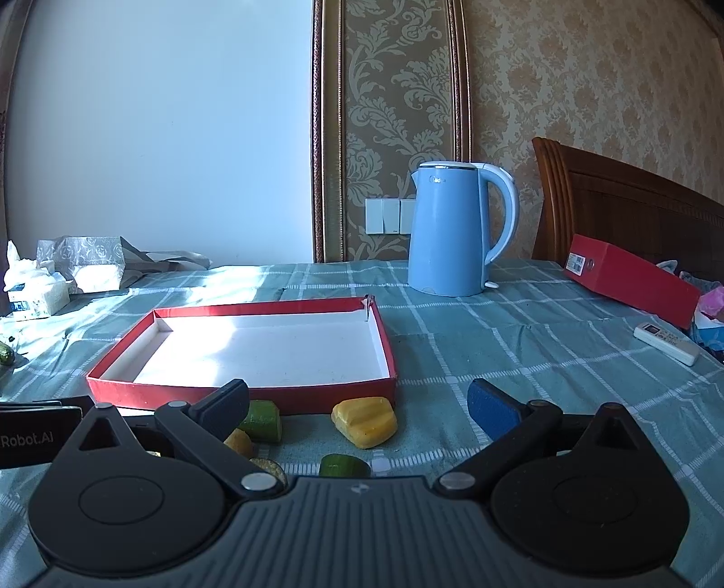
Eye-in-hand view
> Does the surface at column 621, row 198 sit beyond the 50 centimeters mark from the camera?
Yep
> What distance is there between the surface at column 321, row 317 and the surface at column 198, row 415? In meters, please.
0.364 meters
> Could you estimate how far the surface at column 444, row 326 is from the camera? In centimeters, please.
45.7 centimeters
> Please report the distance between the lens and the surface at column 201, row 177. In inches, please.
31.7 inches
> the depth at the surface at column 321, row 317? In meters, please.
0.449 meters
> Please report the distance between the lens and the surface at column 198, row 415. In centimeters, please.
8.6 centimeters
